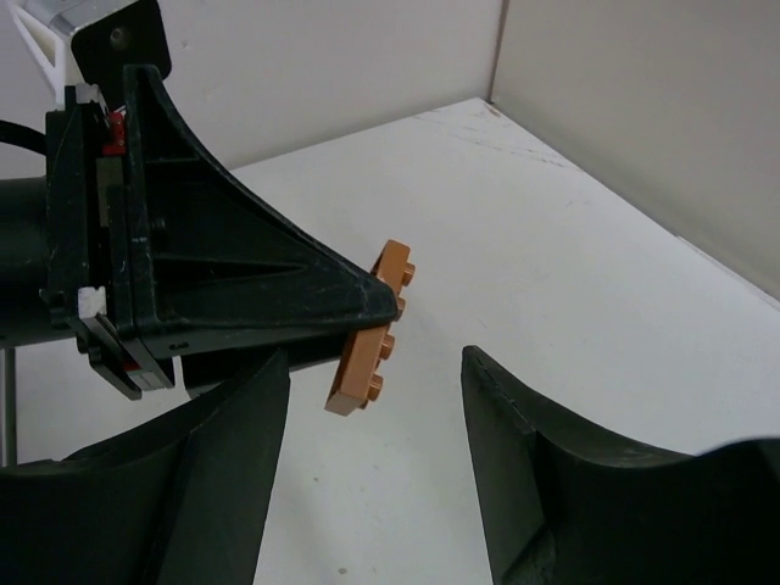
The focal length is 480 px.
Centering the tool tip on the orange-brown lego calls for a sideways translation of 0.3 inches to the left.
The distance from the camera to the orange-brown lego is 6.4 inches.
